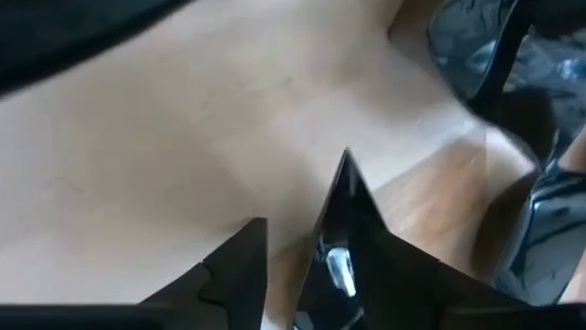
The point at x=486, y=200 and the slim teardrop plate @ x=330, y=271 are 10.1 cm apart.
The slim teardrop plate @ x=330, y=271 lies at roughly 11.2 cm from the camera.
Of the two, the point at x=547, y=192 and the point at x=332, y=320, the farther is the point at x=547, y=192.
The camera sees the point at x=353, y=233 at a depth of 10.3 cm.
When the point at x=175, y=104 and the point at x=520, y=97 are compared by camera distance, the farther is the point at x=520, y=97.
